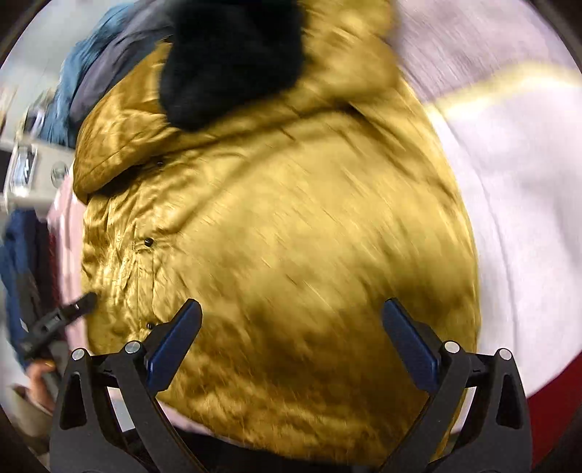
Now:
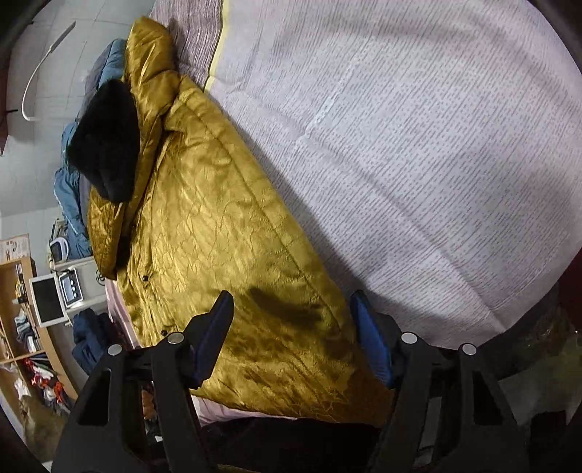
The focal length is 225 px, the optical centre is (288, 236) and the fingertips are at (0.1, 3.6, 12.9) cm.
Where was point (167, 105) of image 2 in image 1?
[381, 87]
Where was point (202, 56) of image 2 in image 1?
[433, 76]
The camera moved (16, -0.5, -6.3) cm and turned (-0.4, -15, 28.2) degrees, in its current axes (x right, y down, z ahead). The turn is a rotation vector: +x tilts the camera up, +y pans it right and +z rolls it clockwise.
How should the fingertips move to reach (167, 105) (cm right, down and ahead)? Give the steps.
Same point in image 1: (381, 87)
Lens distortion: too large to triangulate
Depth by eye ≈ 17.5 cm
Right of the camera ≈ -12.2 cm
Down from the camera ≈ -13.3 cm
From the fingertips = (right, down, depth) − fingertips = (-12.2, -13.3, 17.5) − (0.1, 3.6, 12.9) = (-12.3, -16.9, 4.6) cm
Between the fingers? no
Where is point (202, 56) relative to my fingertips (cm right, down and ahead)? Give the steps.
Same point in image 1: (433, 76)
Lens distortion: too large to triangulate
Depth by eye ≈ 15.6 cm
Right of the camera ≈ -8.5 cm
Down from the camera ≈ -17.9 cm
From the fingertips = (right, down, depth) − fingertips = (-8.5, -17.9, 15.6) − (0.1, 3.6, 12.9) = (-8.6, -21.5, 2.7) cm
Between the fingers? no
